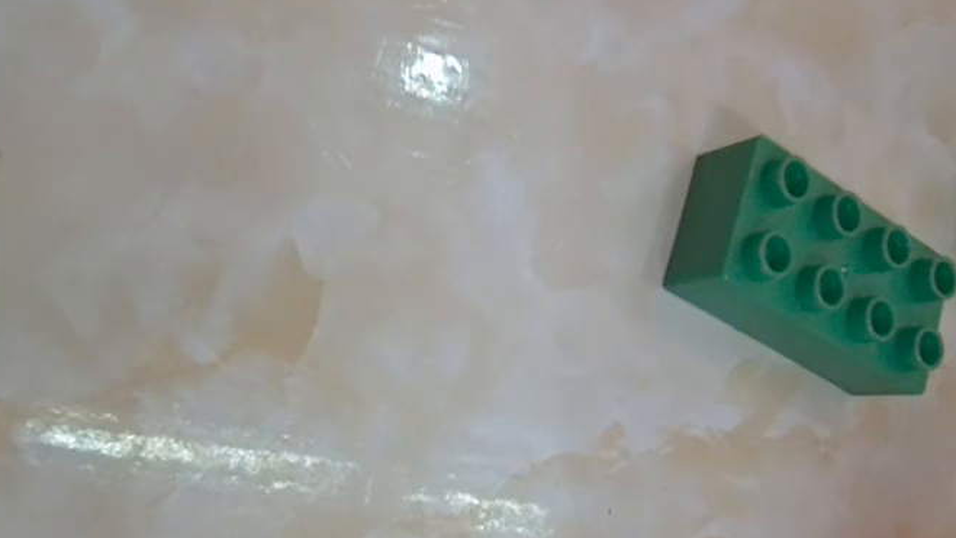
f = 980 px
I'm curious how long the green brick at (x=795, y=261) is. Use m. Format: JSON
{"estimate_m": 0.066}
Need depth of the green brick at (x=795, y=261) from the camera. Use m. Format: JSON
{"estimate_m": 0.203}
